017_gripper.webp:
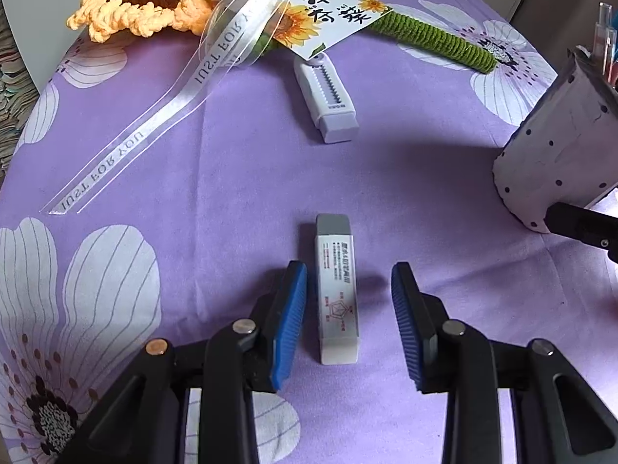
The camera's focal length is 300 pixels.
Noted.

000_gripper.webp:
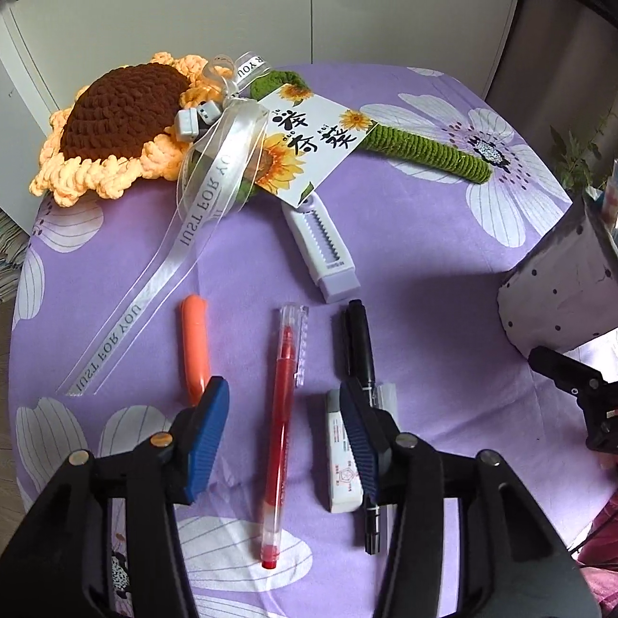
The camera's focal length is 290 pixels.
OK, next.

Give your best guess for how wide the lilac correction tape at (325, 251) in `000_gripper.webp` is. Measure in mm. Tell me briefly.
About 25 mm, judging by the image.
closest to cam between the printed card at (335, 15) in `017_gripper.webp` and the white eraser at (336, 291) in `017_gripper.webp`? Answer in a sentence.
Pretty sure it's the white eraser.
